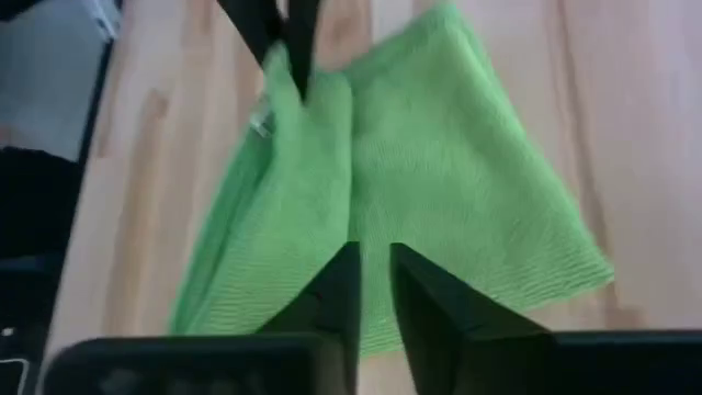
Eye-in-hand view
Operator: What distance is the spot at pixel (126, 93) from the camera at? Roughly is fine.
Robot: Roughly 0.32 meters.
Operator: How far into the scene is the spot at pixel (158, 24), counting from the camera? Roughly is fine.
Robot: 0.32 meters, roughly.
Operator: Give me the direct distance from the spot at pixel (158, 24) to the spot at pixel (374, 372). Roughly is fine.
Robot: Estimated: 0.34 meters.
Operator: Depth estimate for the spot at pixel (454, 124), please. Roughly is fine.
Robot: Close to 0.17 meters.
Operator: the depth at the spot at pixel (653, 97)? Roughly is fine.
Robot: Estimated at 0.15 meters.
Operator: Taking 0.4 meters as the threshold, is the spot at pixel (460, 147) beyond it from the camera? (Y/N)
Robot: N
